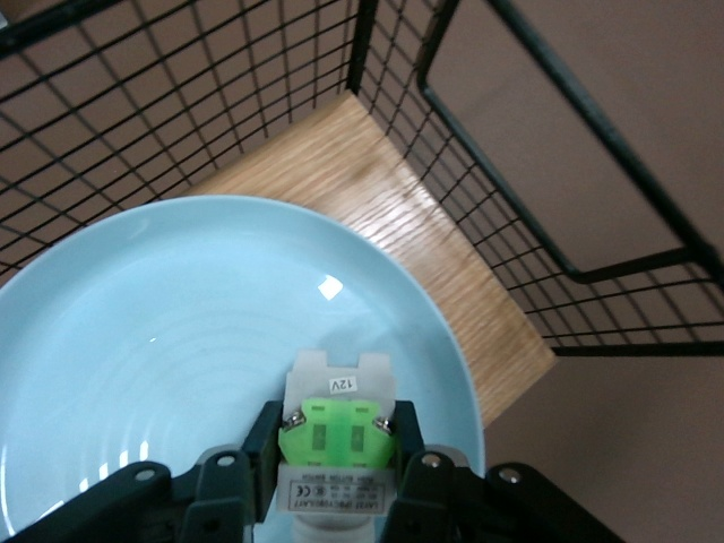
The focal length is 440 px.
In terms of depth, which comes first from the camera: point (102, 166) or point (244, 268)?
Answer: point (244, 268)
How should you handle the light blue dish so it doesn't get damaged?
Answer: Grip it gently but securely by the rim, keep it level, and avoid knocking it against the metal wire.
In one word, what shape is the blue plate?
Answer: Round
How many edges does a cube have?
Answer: Twelve edges
Is point (436, 25) nearer to the camera than the plate at (170, 339), or the other way round?
Answer: point (436, 25)
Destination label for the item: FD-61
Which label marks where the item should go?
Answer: FD-61
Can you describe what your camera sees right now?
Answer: A glossy light blue plate sits in a black wire mesh basket with a wooden base. In front of it, black gripper jaws are around a white and green part with a small 12V label. The surface beyond the basket is a plain brownish colour.
